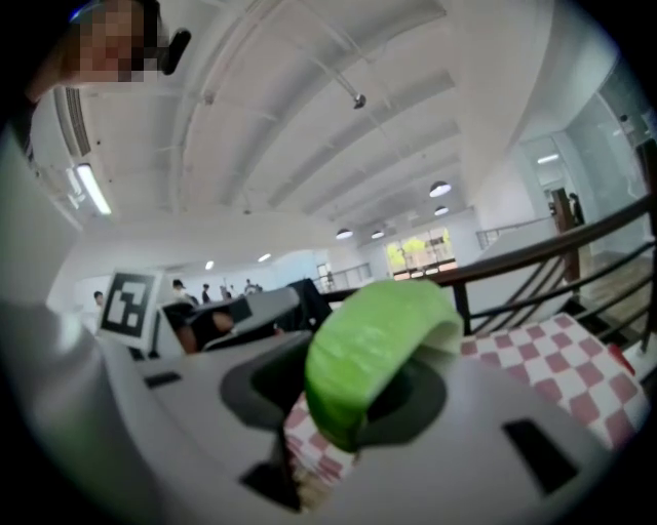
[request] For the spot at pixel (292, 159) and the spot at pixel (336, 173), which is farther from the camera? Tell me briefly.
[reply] I think the spot at pixel (336, 173).
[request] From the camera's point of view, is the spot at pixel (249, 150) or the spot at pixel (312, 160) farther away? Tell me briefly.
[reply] The more distant is the spot at pixel (312, 160).
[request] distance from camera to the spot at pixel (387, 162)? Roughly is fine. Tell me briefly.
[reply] I'd estimate 3.6 m.
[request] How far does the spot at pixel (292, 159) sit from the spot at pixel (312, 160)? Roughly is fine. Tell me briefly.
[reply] 0.5 m or so.
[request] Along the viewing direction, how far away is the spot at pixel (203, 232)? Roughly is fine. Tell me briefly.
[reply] 3.3 m or so.
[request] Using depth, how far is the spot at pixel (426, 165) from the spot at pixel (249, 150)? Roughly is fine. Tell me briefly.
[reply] It comes to 4.5 m.
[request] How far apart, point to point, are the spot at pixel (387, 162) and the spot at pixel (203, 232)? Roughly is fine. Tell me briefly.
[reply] Around 5.1 m.
